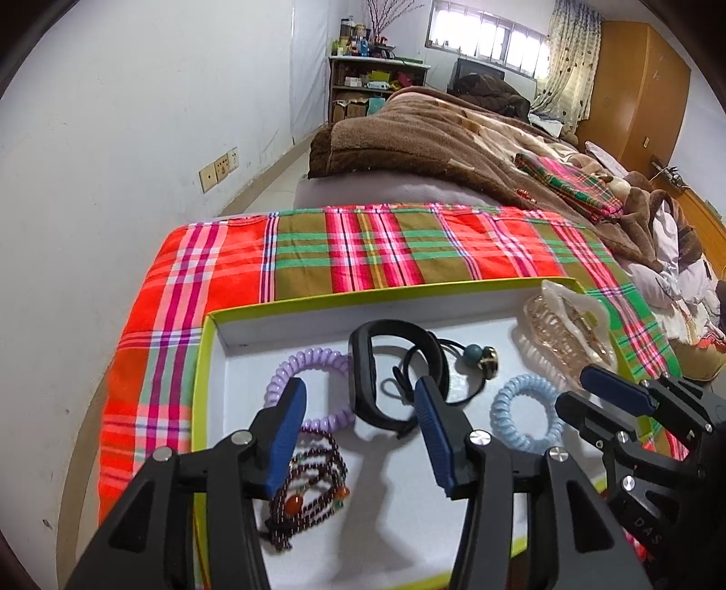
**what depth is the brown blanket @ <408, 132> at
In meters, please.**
About 0.379 meters.

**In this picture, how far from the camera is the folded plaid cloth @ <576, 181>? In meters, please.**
About 0.605 meters.

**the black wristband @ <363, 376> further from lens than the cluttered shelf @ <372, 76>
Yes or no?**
No.

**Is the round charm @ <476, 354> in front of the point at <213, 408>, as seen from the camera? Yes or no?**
No.

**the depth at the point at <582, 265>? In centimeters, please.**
About 25.6 centimeters.

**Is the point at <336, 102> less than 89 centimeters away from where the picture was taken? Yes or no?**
No.

